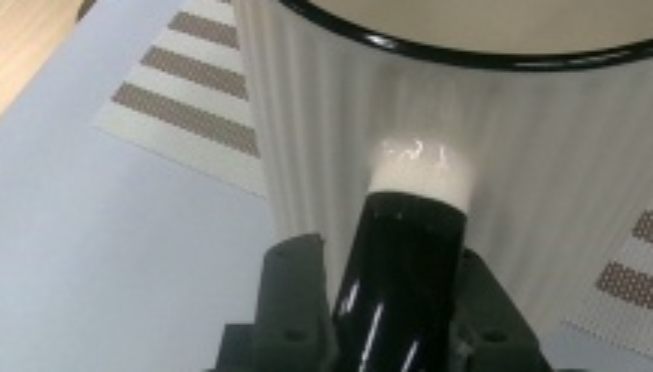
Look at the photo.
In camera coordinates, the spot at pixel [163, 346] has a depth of 9 inches.
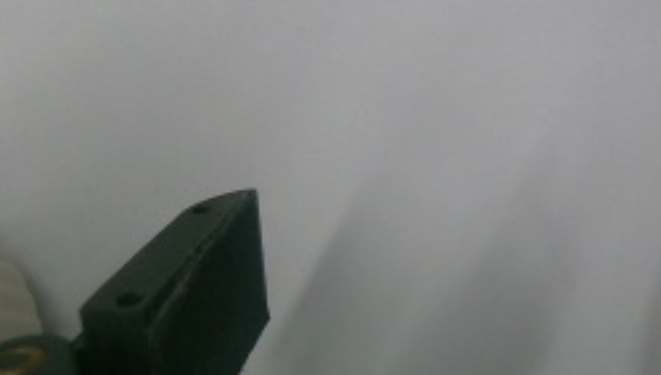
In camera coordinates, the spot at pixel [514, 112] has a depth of 5 inches.
